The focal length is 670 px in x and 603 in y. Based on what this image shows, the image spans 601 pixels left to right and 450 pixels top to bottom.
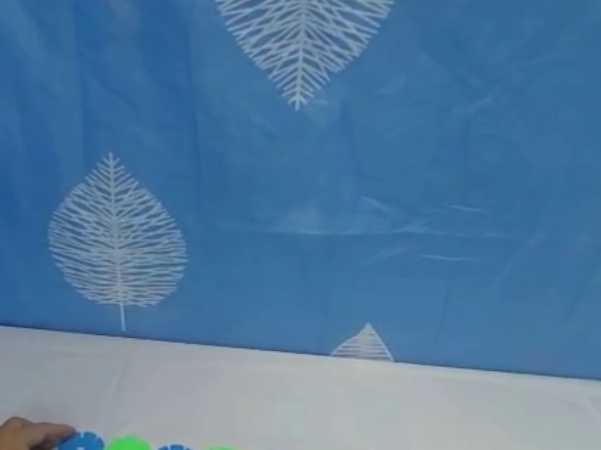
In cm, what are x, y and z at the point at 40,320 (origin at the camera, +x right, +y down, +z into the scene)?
(-33.6, 13.9, 82.9)

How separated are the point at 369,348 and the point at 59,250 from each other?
0.393m

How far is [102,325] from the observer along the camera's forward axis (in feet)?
2.744

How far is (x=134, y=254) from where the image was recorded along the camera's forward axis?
2.531 feet

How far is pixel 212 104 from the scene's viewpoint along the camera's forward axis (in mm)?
678

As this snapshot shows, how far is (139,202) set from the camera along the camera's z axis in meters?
0.739

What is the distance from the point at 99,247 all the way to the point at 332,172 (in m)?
0.282

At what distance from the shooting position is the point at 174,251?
772 millimetres

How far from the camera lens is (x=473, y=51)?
2.172 ft

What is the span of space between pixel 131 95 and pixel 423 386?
0.488m

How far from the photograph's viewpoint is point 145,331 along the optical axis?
847 millimetres

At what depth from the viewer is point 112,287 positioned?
79.4cm

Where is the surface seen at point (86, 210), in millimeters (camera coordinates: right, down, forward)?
(-243, -18, 734)

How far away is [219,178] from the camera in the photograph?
72.7cm

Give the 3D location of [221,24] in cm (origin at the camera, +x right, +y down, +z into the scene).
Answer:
(-7.4, -21.0, 63.0)
